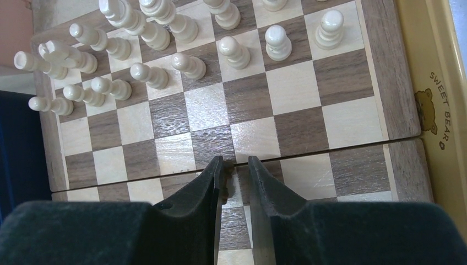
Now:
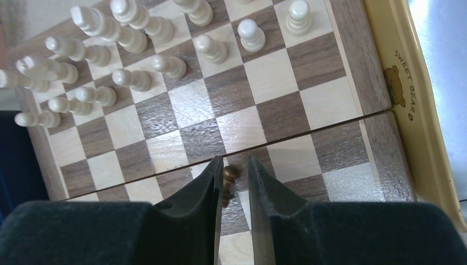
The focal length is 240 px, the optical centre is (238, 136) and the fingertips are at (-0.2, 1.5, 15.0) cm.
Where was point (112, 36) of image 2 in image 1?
[135, 28]
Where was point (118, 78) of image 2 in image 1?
[136, 72]
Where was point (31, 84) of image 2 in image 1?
[49, 70]
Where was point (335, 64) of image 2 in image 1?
[363, 82]
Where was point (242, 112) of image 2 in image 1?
[258, 122]
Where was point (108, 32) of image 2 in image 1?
[133, 24]
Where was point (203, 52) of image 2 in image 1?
[226, 54]
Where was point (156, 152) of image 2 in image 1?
[163, 152]
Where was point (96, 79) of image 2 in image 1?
[113, 71]
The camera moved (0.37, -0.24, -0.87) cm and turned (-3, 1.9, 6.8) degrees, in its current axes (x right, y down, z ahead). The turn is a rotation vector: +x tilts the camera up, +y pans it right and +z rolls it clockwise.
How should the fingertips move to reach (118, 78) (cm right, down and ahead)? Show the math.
Same point in image 1: (136, 72)
Lens distortion: small
Corrected for the turn = (136, 72) rotated by (3, -1.9, -6.8) degrees = (117, 71)
Parallax in y = 71 - 78 = -7 px, too small to triangulate
Estimated depth ~ 15.8 cm
Right of the camera = (x - centre x) * depth / focal length = (118 - 238) * 15.8 / 240 = -7.9 cm
Down from the camera = (y - centre y) * depth / focal length = (78 - 136) * 15.8 / 240 = -3.8 cm
Offset = (right, down, depth) - fingertips = (-7.9, -3.8, 15.8) - (-0.2, 1.5, 15.0) = (-7.7, -5.3, 0.8) cm
If I closed now, would that point be between the fingertips? no
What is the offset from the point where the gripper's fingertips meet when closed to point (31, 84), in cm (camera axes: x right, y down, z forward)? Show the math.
Same point in image 1: (49, 70)
Lens distortion: small
Corrected for the turn = (49, 70) rotated by (3, -1.9, -6.8) degrees = (25, 79)
Parallax in x = 25 - 31 = -6 px, too small to triangulate
Estimated depth ~ 19.5 cm
Right of the camera ~ -17.1 cm
Down from the camera ~ -4.3 cm
Offset = (right, down, depth) - fingertips = (-17.1, -4.3, 19.5) - (-0.2, 1.5, 15.0) = (-16.9, -5.8, 4.5) cm
If I closed now, would that point be between the fingertips? no
